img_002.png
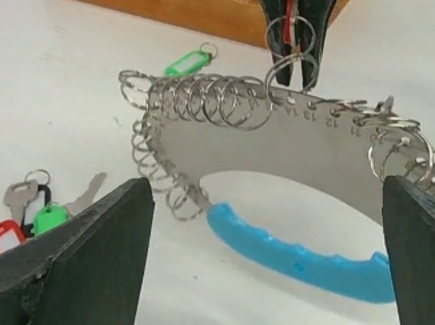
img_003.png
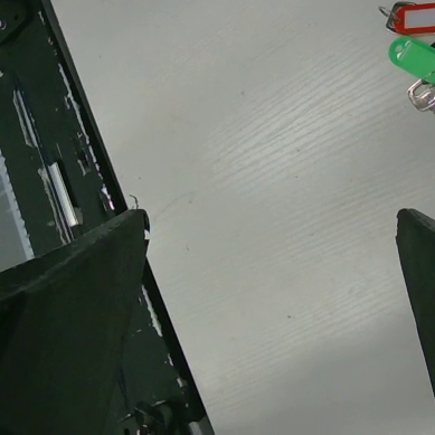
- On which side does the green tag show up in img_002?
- Left.
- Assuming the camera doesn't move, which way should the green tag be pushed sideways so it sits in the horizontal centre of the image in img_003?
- Left.
